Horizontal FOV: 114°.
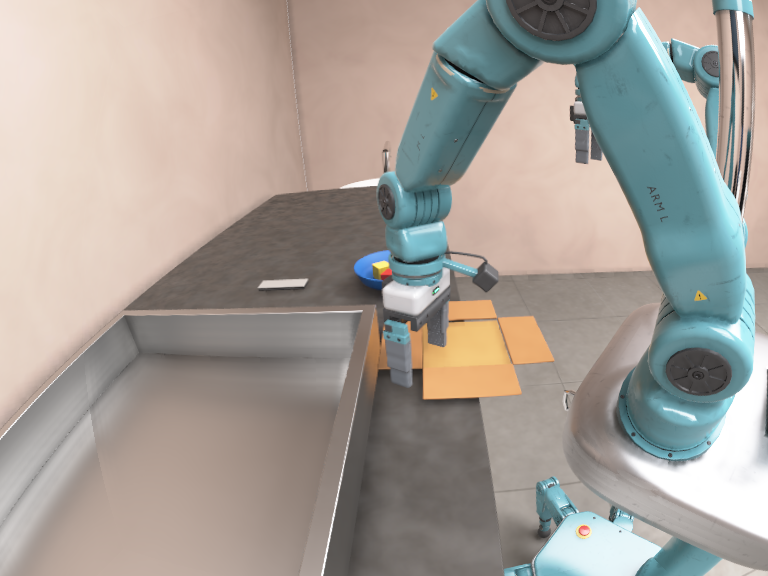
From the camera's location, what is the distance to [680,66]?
0.49m

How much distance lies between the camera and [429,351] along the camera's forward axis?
0.62m

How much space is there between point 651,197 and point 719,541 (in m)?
0.40

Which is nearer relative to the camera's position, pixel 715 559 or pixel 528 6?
pixel 528 6

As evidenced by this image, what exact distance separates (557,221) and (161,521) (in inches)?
115.00

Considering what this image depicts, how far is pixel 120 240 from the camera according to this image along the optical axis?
0.90 metres

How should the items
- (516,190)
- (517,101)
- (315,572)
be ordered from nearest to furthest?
(315,572) < (517,101) < (516,190)

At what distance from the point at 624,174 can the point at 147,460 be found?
62.2 centimetres

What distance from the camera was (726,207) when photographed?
7.69 inches

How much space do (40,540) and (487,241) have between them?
9.459 ft

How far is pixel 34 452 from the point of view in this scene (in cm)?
37.6

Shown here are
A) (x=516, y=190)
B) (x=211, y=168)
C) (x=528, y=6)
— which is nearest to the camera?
(x=528, y=6)

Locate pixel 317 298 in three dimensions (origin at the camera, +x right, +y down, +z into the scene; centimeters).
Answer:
(-14.6, 2.3, 84.0)

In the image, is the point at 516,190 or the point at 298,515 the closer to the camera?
the point at 298,515

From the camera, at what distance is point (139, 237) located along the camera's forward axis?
0.98 meters

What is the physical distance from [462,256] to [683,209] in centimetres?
269.9

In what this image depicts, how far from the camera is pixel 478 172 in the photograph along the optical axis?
8.469ft

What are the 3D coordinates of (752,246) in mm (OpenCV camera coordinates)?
(3602, -406, 2532)

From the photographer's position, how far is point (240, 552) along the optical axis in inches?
12.53

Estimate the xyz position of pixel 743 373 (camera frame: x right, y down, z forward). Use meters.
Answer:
(0.307, 0.073, 0.222)

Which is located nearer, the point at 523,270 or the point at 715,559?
the point at 715,559

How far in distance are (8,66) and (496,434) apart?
1.99 metres

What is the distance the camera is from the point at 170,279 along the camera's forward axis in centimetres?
102.9
